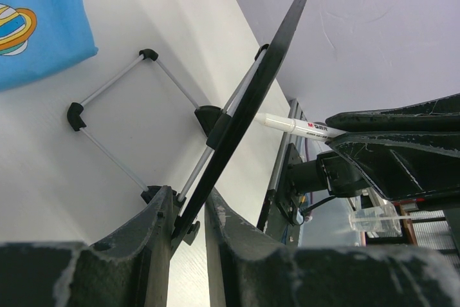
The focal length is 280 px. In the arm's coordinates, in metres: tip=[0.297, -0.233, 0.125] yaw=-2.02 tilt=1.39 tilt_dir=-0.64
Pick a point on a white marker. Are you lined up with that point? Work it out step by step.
White marker: pixel (309, 130)
Going straight down, the gripper lands at: (82, 221)
Error right in the image: about 0.058 m
Error up in the image: about 0.041 m
Image right, in the arm's axes = (cos(yaw), sin(yaw)) = (cos(-2.02), sin(-2.02)) = (-0.434, -0.901)
Image up, in the arm's axes = (-sin(yaw), cos(yaw)) = (0.901, -0.434)
Move = error right * image right + error up * image up = 0.058 * (-0.434, -0.901) + 0.041 * (0.901, -0.434) = (0.012, -0.070) m
Target = tip + move = (0.297, -0.233) + (0.012, -0.070) = (0.309, -0.303) m
Length of the move = sqrt(0.012^2 + (-0.070)^2) = 0.071 m
Lined up (within 0.02 m)? 0.071 >= 0.02, so no
